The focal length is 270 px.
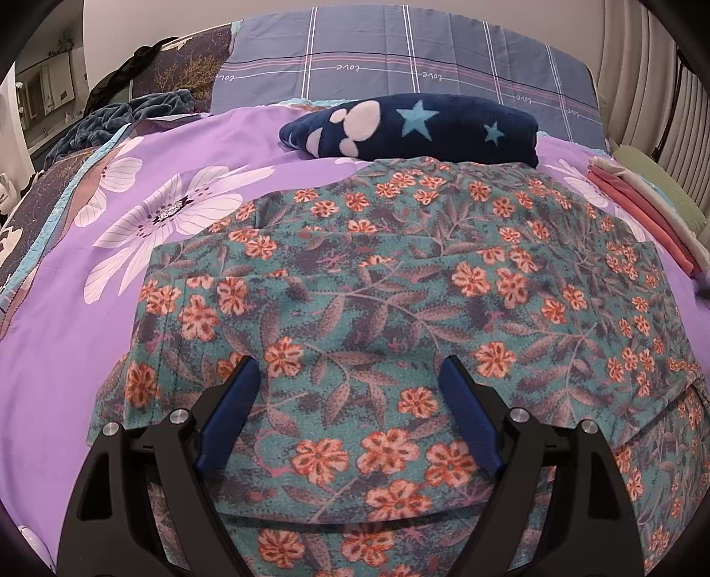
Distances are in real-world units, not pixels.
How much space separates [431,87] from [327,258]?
2.519 feet

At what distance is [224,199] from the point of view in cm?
22.3

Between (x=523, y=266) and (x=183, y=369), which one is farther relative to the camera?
(x=523, y=266)

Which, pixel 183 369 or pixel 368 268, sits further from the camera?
pixel 368 268

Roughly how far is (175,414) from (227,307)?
61mm

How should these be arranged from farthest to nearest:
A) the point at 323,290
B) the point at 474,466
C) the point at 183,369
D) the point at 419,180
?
the point at 419,180 → the point at 323,290 → the point at 183,369 → the point at 474,466

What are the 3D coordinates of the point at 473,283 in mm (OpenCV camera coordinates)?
(64, -3, 135)

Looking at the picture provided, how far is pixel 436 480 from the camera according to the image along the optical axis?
7.5cm

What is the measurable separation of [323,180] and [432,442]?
0.718 ft

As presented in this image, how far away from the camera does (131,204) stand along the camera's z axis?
27.4cm

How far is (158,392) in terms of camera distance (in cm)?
9.1

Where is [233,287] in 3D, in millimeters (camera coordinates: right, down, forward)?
(-58, -1, 125)

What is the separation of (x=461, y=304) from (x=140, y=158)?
519 mm

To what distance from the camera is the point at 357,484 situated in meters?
0.076

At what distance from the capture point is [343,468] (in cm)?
8.0

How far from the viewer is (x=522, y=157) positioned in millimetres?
237

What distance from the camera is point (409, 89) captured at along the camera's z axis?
0.604 meters
